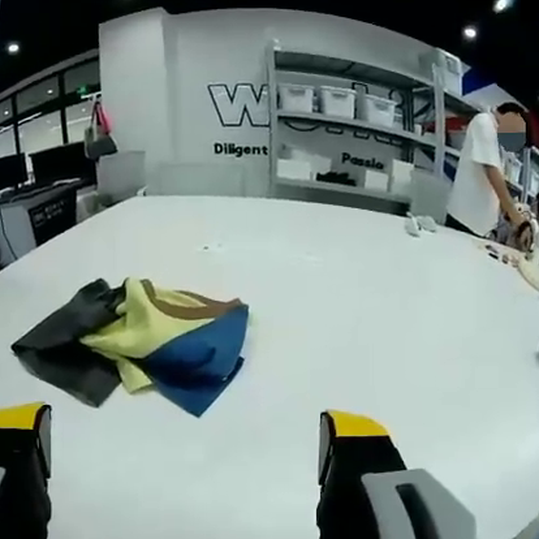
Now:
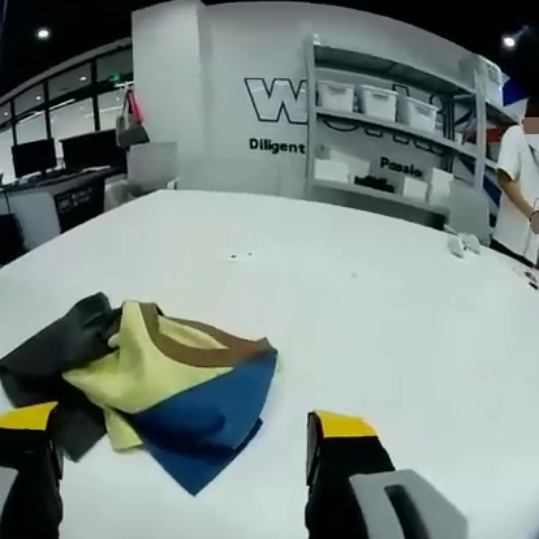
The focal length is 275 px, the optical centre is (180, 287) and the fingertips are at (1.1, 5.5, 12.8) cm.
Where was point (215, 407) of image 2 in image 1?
[207, 342]
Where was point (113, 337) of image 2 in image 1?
[120, 306]
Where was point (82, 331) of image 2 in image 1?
[93, 304]
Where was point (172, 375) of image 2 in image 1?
[170, 326]
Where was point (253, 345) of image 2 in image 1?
[228, 304]
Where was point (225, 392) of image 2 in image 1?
[212, 334]
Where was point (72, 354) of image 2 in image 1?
[88, 321]
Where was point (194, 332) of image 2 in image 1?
[182, 296]
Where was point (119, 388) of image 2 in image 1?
[130, 339]
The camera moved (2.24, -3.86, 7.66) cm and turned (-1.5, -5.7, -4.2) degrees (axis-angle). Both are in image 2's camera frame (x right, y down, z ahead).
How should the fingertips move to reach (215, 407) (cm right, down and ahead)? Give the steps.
Match in image 1: (207, 342)
Lens distortion: too large to triangulate
Depth ≈ 19.4 cm
Right of the camera ≈ 2.7 cm
Down from the camera ≈ 9.1 cm
From the fingertips = (right, down, depth) - fingertips = (2.7, 9.1, 19.4) - (1.1, 5.5, 12.8) = (1.6, 3.6, 6.6) cm
If I closed now, would that point be between the fingertips? no
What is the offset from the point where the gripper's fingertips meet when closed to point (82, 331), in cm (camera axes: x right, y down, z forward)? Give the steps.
Match in image 1: (93, 304)
Lens distortion: small
Corrected for the turn = (93, 304) rotated by (1.5, 5.7, 4.2) degrees = (122, 291)
Parallax in x = 122 - 82 = 40 px
Pixels from centre = 122 - 180 = -58 px
Depth = (focal length · move right - pixels from centre · move ahead) / parallax = (275 · 2.24 - (-58) · 7.66) / 40 = (616 - (-444.28)) / 40 = 1060.28 / 40 = 26.5 cm
Right of the camera ≈ -9.9 cm
Down from the camera ≈ 4.5 cm
From the fingertips = (right, down, depth) - fingertips = (-9.9, 4.5, 26.5) - (1.1, 5.5, 12.8) = (-11.0, -1.0, 13.7) cm
If I closed now, would that point be between the fingertips? no
